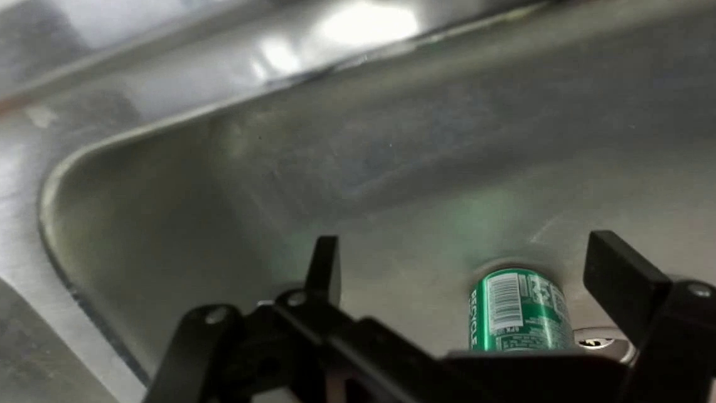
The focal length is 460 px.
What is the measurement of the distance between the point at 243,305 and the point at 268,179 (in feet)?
0.22

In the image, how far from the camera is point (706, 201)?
0.21m

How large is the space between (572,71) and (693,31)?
4.3 cm

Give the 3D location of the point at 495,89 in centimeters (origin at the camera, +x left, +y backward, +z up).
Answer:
(-6.0, -19.8, 4.9)

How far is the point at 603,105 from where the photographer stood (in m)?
0.19

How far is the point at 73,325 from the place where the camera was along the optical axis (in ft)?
0.57

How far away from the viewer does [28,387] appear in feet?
1.50

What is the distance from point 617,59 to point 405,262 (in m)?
0.15

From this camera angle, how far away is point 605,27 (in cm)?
17.6

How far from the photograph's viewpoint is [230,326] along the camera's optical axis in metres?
0.10

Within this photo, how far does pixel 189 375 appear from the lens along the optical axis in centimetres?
9.1

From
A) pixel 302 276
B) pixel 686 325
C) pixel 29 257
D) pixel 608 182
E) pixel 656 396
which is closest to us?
pixel 656 396

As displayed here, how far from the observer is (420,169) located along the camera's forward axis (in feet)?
0.75

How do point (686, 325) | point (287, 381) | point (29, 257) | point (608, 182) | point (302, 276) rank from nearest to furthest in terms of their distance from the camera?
point (686, 325) → point (287, 381) → point (29, 257) → point (608, 182) → point (302, 276)

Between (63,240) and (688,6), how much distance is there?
0.23 metres

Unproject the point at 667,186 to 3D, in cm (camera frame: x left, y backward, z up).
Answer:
(-14.3, -20.8, 0.7)

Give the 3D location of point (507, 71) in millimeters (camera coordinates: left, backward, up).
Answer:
(-63, -193, 55)

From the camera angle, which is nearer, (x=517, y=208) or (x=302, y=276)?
(x=517, y=208)

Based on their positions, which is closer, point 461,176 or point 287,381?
point 287,381

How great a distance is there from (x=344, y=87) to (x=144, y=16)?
0.11 meters

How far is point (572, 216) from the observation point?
230mm

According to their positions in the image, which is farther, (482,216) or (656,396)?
(482,216)
